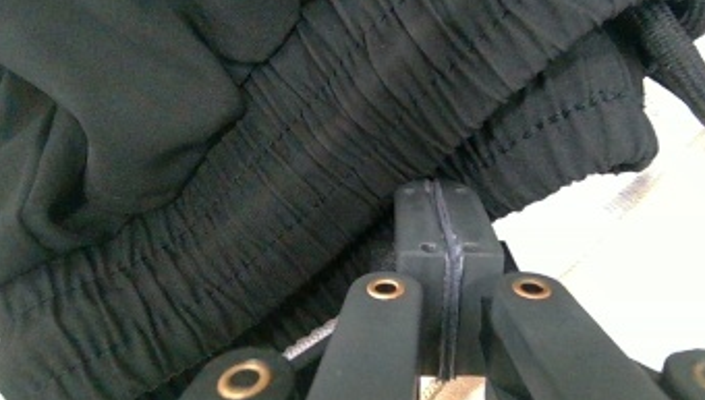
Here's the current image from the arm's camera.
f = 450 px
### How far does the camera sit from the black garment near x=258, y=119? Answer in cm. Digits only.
10.4

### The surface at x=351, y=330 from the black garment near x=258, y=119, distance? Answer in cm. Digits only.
5.9

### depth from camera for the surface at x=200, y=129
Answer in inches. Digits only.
3.9

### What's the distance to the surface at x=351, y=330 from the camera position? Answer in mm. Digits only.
63

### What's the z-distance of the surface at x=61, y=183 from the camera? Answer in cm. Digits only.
10.6

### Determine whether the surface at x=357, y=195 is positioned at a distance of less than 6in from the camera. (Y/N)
Y

